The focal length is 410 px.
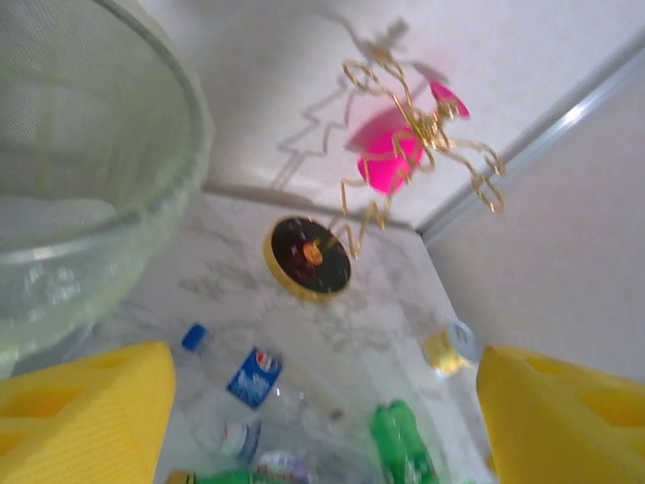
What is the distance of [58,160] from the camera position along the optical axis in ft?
1.224

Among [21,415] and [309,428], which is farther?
[309,428]

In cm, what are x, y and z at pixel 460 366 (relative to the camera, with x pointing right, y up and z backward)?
(22.7, -20.5, -66.4)

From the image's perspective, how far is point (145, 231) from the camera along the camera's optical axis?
20.7cm

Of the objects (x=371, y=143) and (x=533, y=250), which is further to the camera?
(x=533, y=250)

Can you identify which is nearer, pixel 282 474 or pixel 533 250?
pixel 282 474

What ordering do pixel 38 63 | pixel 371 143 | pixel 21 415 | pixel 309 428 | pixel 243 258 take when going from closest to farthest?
pixel 21 415 → pixel 38 63 → pixel 309 428 → pixel 243 258 → pixel 371 143

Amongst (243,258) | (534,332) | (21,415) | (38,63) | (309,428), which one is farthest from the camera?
(534,332)

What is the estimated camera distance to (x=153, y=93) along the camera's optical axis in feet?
1.011

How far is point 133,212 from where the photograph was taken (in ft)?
0.668

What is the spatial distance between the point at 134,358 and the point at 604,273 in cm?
77.8

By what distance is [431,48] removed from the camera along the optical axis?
54.7 centimetres

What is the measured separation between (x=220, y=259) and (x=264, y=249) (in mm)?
78

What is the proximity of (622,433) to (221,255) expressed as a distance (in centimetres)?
55.6

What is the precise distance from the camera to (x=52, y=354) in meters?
0.343

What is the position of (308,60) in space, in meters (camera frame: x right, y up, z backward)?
(-0.018, 0.233, -0.515)

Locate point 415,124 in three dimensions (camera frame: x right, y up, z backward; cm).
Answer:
(11.2, 14.2, -48.9)

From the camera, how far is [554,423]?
0.213ft

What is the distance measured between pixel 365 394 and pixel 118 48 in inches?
19.96

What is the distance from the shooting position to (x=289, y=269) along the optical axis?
61.2cm

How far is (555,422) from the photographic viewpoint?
65mm

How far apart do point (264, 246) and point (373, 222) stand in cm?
29.8

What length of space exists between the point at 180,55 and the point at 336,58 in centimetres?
26.7
